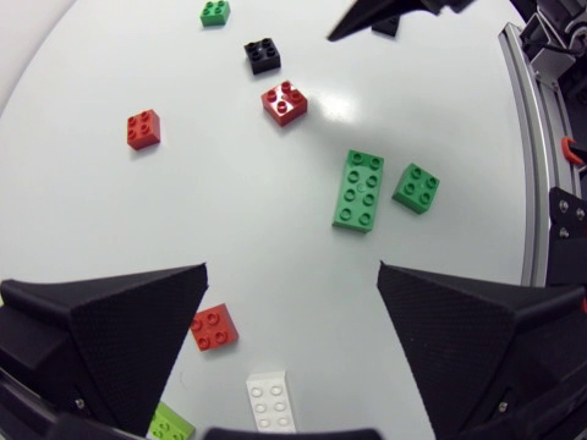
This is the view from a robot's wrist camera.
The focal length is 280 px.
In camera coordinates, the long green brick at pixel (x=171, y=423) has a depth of 17.2 cm.
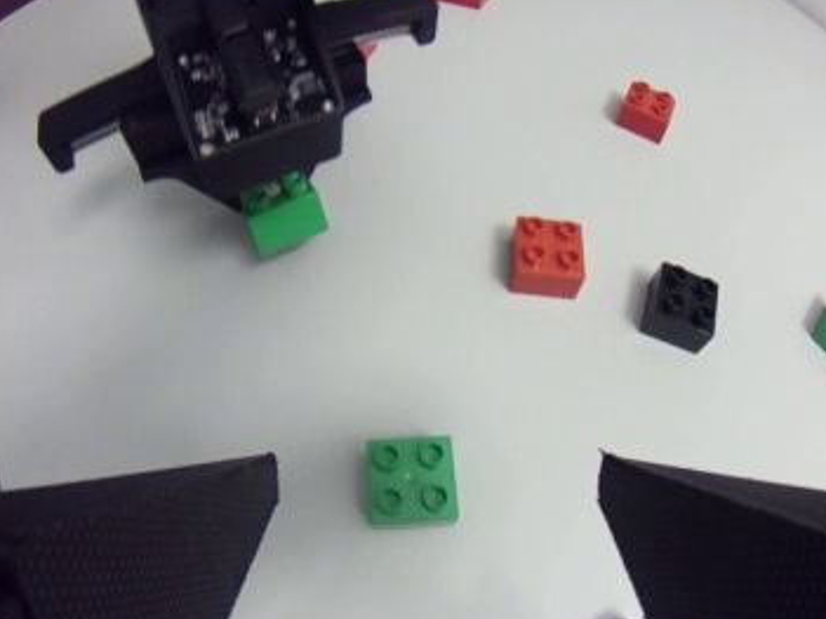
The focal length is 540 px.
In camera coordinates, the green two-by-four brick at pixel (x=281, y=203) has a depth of 20.6 cm.
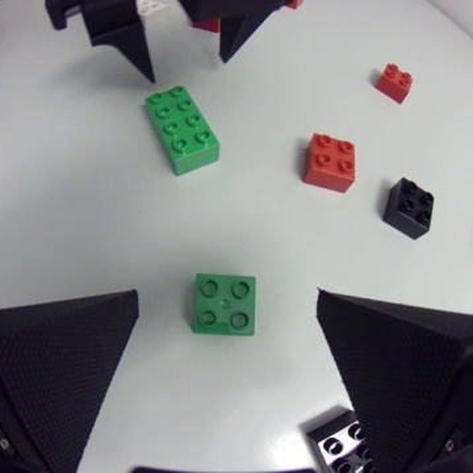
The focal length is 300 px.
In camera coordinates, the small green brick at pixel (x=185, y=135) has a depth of 18.6 cm.
